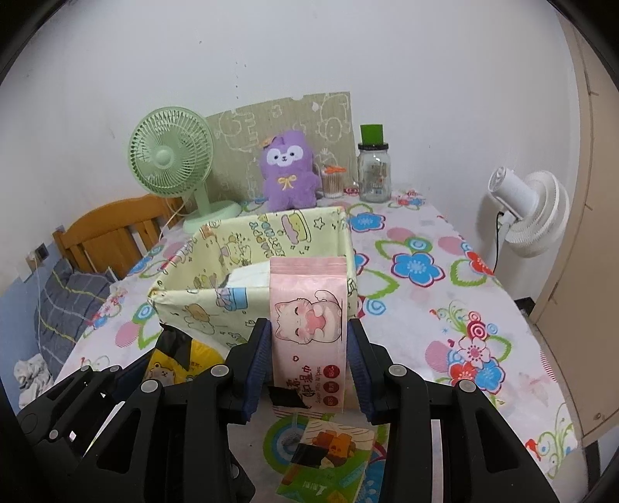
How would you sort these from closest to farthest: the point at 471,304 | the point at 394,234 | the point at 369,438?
the point at 369,438, the point at 471,304, the point at 394,234

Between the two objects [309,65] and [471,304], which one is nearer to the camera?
[471,304]

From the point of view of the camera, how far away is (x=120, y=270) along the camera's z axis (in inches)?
33.19

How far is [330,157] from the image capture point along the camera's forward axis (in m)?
0.62

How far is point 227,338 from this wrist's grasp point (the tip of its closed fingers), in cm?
12.0

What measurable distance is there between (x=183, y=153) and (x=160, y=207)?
352 mm

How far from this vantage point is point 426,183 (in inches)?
25.29

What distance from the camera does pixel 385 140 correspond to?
58.2 cm

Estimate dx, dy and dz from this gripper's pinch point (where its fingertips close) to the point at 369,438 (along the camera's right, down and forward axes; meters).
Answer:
(0.044, 0.090, 0.007)

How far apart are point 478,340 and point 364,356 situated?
0.21 metres

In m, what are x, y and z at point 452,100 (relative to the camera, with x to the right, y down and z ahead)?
(0.430, -0.488, 0.480)

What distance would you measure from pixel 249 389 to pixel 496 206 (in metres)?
0.95

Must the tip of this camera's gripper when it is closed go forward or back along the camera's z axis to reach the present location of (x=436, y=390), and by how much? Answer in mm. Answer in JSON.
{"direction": "back", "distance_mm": 60}

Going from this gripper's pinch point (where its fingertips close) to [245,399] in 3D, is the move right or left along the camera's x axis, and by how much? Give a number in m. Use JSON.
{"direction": "left", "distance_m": 0.022}

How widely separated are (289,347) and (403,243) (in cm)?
32.6

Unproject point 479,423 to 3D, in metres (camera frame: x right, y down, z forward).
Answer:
(0.054, 0.049, 0.047)

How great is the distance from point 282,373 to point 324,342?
0.03 m

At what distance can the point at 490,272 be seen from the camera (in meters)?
0.29

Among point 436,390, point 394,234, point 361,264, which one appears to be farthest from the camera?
point 394,234

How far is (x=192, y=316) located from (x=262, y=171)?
1.552 ft

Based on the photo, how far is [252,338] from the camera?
0.327ft

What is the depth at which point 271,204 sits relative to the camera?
1.853 feet

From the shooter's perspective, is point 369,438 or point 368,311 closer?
point 369,438

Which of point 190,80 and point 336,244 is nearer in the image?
point 336,244

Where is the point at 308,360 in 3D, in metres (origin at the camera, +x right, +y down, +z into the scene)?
(0.001, 0.049, 0.117)

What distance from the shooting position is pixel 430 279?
0.30 m

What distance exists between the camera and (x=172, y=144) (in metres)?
0.40
